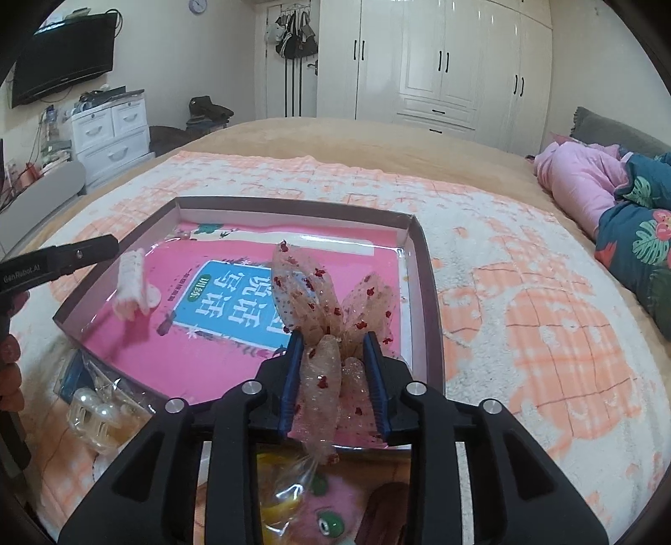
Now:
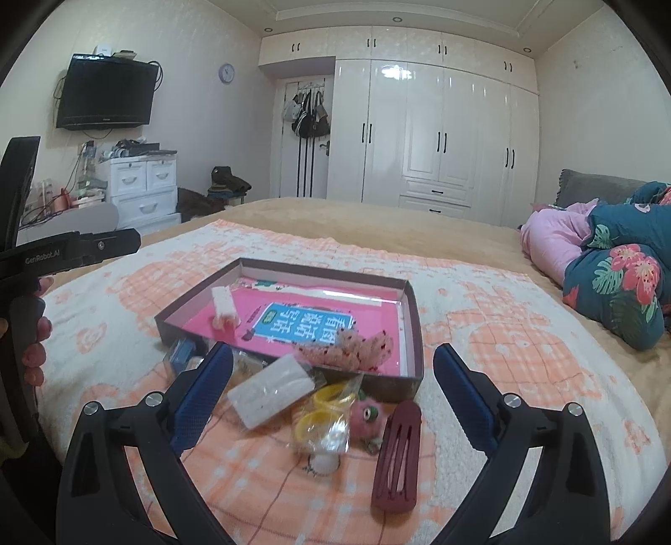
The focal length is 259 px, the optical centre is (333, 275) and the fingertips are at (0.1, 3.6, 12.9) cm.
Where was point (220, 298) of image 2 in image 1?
[126, 273]
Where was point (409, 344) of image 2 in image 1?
[418, 329]
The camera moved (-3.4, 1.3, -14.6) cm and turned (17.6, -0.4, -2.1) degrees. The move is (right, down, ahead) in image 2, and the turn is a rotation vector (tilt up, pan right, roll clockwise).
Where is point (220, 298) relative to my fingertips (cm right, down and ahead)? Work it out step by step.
Match in image 1: (126, 273)
Lens distortion: too large to triangulate
Estimated depth: about 31.2 cm
Right of the camera: about -14.6 cm
Down from the camera: about 3.0 cm
Offset = (right, down, depth) - fingertips = (-14.6, 3.0, 31.2) - (0.1, 3.6, 12.9) = (-14.7, -0.6, 18.3) cm
Between the fingers? no
